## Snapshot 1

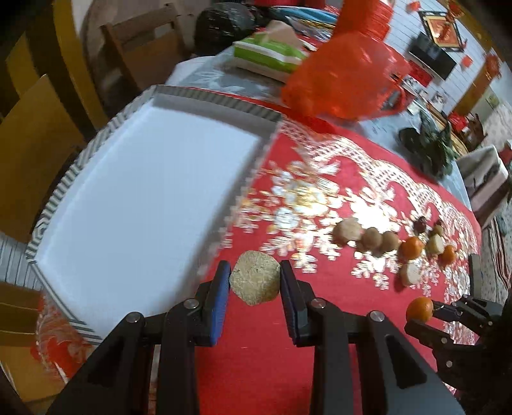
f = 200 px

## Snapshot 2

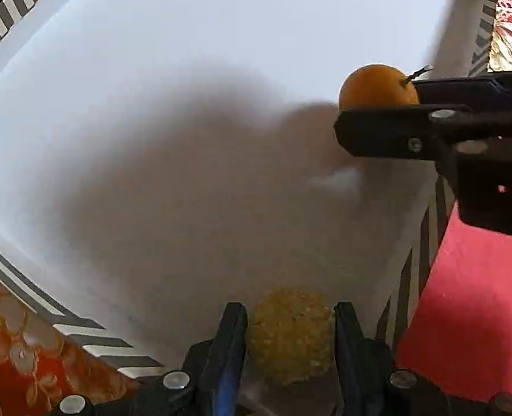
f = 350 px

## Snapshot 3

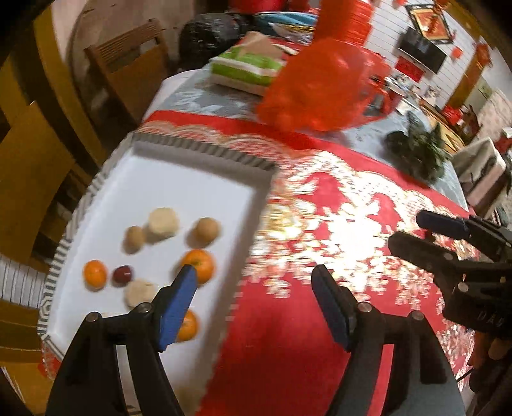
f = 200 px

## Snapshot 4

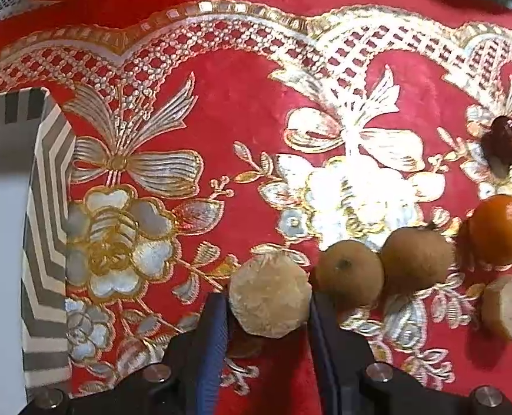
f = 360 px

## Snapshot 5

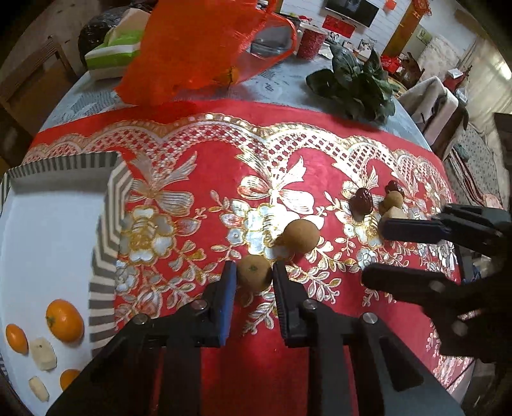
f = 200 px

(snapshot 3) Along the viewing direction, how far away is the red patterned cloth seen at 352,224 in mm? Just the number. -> 235
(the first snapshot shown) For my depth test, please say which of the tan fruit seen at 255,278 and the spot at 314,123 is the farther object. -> spot at 314,123
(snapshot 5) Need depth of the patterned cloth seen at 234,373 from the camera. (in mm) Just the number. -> 108
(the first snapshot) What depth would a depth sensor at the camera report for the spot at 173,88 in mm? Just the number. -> 242
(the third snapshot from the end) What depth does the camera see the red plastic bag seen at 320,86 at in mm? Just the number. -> 226
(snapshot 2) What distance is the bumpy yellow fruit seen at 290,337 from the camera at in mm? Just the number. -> 107
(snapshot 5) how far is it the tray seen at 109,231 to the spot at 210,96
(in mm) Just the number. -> 201
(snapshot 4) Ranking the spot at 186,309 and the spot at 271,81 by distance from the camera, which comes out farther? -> spot at 271,81
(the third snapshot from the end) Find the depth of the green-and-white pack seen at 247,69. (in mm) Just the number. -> 306
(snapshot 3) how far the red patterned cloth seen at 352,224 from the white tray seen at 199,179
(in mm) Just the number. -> 208
